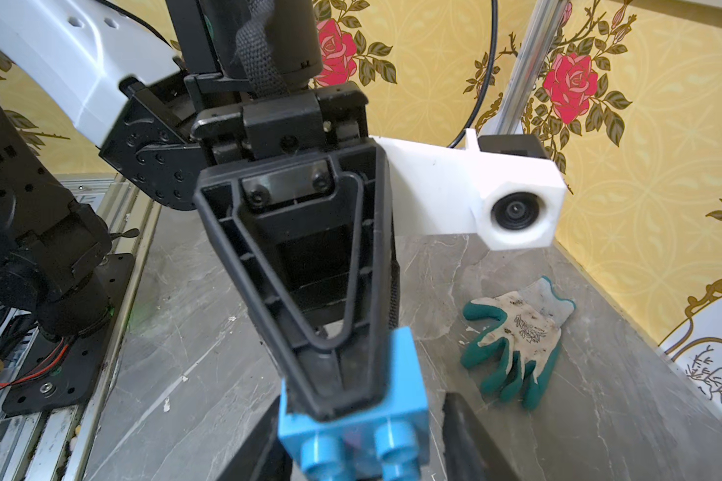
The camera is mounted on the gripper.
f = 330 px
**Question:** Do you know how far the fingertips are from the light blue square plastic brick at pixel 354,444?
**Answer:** About 0.7 inches straight-line.

